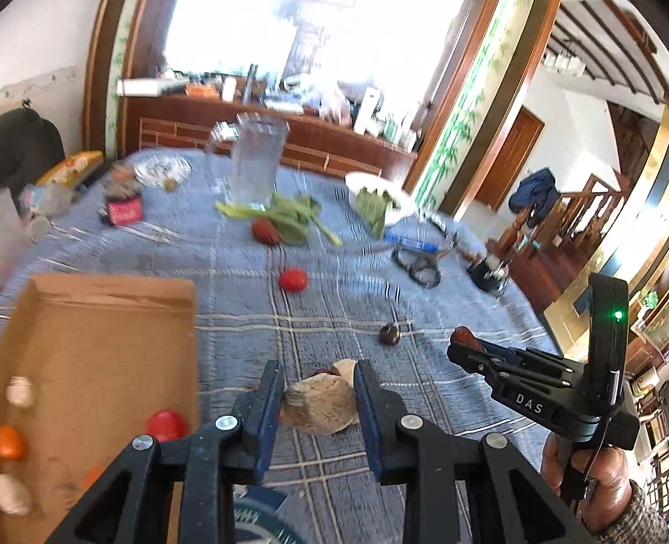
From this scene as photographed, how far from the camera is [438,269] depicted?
19.39 inches

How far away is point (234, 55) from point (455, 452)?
128.3 centimetres

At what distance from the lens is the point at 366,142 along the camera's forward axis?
34.87 inches

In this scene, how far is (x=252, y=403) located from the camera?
0.267 ft

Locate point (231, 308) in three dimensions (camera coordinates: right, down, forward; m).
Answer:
(-0.108, 0.037, 0.281)

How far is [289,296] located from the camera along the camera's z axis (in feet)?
1.060

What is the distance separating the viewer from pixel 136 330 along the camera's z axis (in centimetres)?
21.5

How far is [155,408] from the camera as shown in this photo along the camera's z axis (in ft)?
0.568

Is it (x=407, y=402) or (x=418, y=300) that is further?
(x=418, y=300)

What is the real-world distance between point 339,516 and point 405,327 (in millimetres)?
237

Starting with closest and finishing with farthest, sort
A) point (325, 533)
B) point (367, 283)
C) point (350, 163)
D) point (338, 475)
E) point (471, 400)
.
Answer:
point (325, 533) < point (338, 475) < point (471, 400) < point (367, 283) < point (350, 163)

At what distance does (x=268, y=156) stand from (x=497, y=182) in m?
4.833

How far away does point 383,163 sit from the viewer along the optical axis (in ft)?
3.102

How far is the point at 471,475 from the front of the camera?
59mm

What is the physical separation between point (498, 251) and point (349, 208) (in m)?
2.906

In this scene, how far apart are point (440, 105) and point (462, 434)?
0.993 m

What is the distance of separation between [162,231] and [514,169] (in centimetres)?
513.2

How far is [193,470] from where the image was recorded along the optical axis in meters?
0.050

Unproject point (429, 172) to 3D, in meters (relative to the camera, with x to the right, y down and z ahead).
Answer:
(0.401, -0.422, 1.104)

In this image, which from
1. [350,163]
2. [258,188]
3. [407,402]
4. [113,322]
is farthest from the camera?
[350,163]

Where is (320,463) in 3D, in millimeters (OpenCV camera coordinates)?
(-10, 154, 192)

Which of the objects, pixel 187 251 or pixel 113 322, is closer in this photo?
pixel 113 322

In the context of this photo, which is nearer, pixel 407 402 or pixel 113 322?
pixel 113 322
